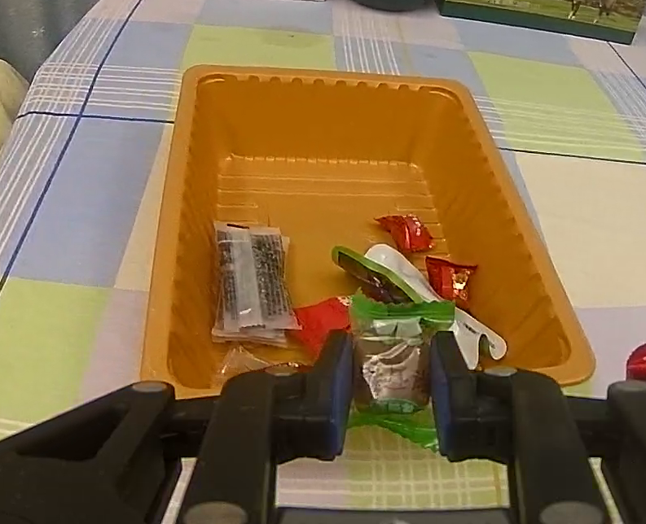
### From where this photo was taken, how far away is the spot at pixel x=253, y=518 in cm? No need to be exact.
7

### I want to know how far the spot at pixel x=21, y=191 is from the camera. Measure in cm. No need to be exact.
41

### For this image, determine the depth of the spot at pixel x=82, y=202. Measure in cm. No need to be exact.
41

### How far into the scene is the spot at pixel x=378, y=357, counting from the camera in cm? No need to be exact.
15

### Work out how far the spot at pixel x=365, y=377 is from the camera's viewpoint. Measure in cm. No need to be exact.
15

### Checking: how far is the spot at pixel x=625, y=235 from my camera right now in cm? No need to be exact.
45

